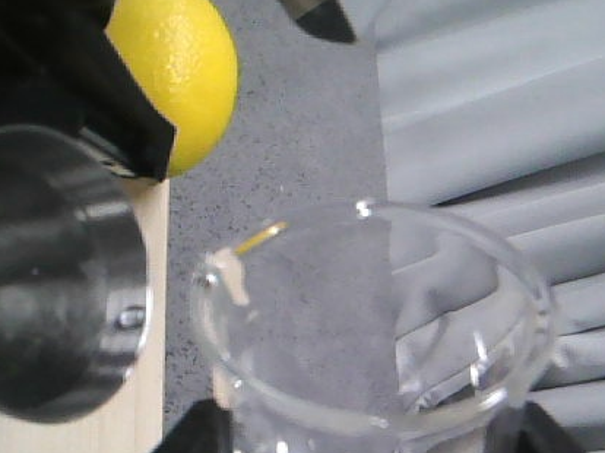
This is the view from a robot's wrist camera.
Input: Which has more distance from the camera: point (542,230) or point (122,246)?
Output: Point (542,230) is farther.
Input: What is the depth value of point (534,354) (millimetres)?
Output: Close to 120 millimetres.
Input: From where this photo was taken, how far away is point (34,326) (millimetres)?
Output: I'd say 132 millimetres.
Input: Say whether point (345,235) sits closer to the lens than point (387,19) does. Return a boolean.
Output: true
